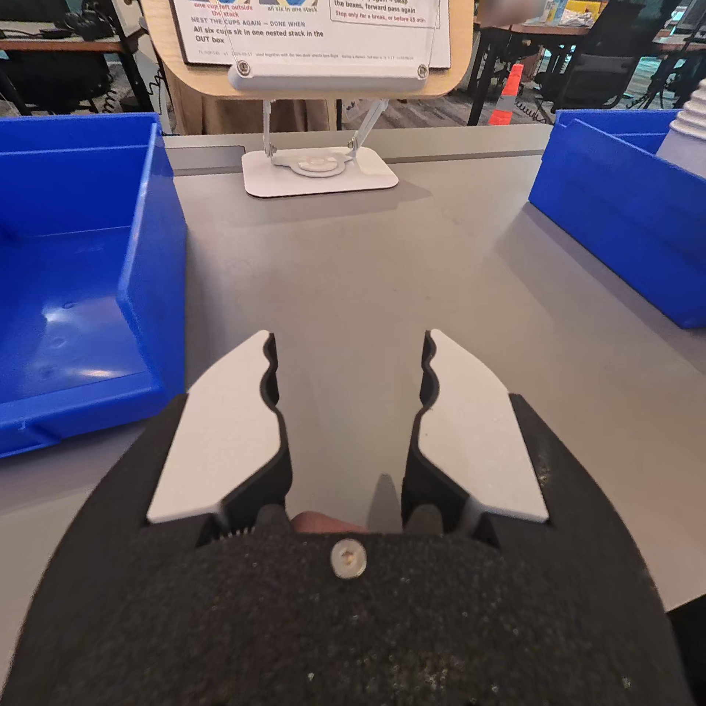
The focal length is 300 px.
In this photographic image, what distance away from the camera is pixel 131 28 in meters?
1.750

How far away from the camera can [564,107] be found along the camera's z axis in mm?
2244

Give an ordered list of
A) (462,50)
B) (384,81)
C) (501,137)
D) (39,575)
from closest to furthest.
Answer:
(39,575) < (384,81) < (462,50) < (501,137)

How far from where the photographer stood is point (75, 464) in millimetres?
180

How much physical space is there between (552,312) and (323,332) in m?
0.220

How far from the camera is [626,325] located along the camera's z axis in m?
0.277

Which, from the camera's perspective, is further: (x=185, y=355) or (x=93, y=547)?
(x=185, y=355)

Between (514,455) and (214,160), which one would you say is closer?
(514,455)

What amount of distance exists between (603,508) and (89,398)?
8.17 inches

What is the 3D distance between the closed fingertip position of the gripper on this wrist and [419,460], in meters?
0.083

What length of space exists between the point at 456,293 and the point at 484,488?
0.850 feet

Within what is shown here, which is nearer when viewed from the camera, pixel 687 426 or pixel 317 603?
pixel 317 603

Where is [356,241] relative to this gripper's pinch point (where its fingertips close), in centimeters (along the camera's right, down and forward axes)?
(0.5, -12.2, 20.5)

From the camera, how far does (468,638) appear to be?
0.041 m

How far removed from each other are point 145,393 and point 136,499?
11.6 cm

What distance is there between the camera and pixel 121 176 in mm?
305

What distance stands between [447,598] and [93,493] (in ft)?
0.235

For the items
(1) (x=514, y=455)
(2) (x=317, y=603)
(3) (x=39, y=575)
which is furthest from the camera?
(3) (x=39, y=575)

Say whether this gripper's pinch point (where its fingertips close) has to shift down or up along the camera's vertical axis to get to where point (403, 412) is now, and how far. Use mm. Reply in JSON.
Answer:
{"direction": "down", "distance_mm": 52}

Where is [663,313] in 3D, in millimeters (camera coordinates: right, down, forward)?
(302, -38, 288)

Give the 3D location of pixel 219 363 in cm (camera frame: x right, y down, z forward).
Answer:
(-4.6, 0.4, 10.2)

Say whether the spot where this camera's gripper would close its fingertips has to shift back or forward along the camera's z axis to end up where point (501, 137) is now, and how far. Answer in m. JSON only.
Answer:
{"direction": "forward", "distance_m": 0.466}

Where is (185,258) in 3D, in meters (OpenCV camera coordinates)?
(-0.177, -0.100, 0.313)

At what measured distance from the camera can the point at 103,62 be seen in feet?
5.384

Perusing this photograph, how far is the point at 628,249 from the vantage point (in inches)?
12.09

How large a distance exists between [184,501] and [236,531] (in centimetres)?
1.3

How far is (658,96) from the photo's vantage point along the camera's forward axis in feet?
10.623
